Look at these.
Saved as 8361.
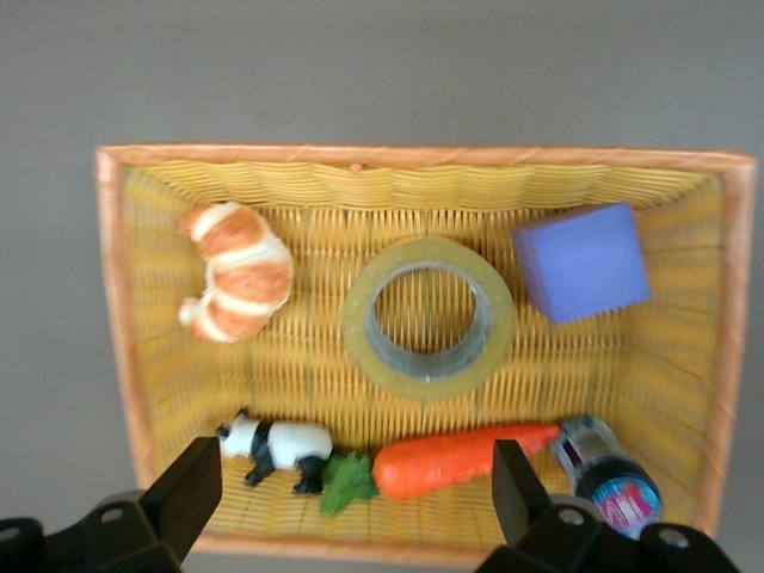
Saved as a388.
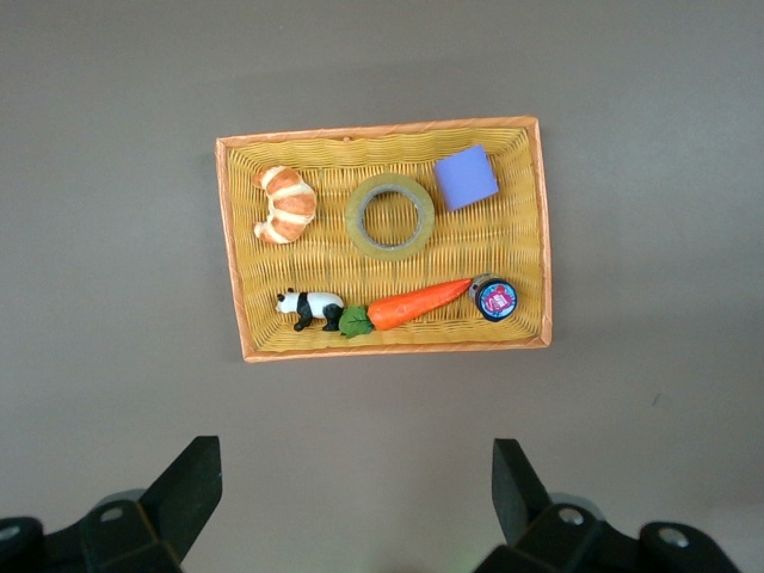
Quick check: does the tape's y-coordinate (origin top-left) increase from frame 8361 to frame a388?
no

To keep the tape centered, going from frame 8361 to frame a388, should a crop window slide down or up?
up

